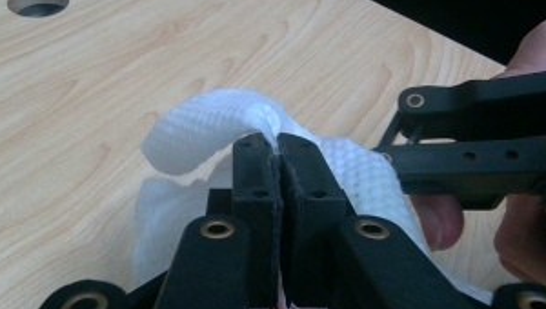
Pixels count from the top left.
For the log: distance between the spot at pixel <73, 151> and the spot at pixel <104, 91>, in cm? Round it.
6 centimeters
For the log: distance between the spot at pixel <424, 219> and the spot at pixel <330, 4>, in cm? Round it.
32 centimeters
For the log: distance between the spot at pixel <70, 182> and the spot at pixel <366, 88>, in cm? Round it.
23 centimeters
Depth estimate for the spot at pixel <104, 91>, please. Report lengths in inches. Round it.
11 inches
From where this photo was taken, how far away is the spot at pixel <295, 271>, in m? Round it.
0.08 meters
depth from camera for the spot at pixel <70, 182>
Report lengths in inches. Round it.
9 inches
